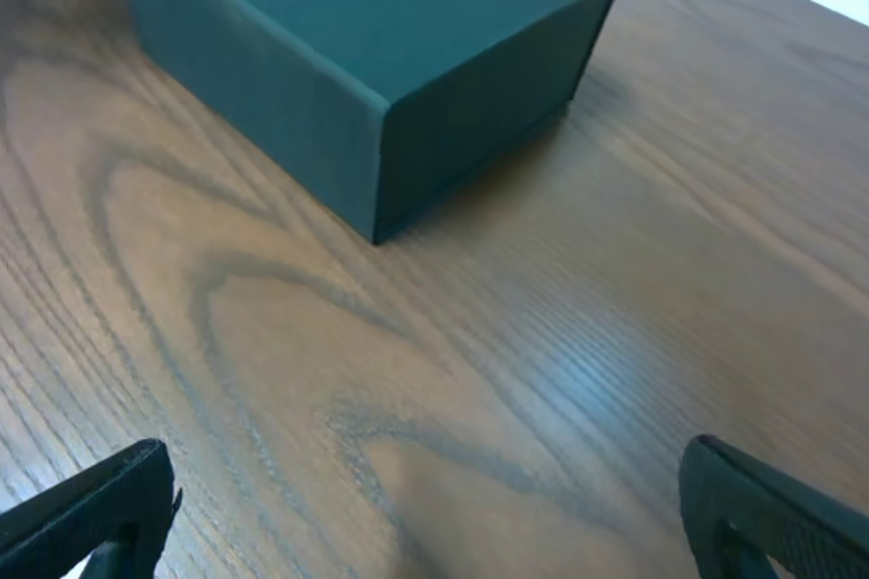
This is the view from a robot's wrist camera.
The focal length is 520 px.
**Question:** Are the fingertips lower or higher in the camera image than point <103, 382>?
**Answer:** lower

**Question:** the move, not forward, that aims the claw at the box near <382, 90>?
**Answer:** left: 14 mm and up: 57 mm

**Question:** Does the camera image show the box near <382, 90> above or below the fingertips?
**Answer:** above

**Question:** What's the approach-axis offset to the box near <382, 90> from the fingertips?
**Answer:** approximately 132 mm

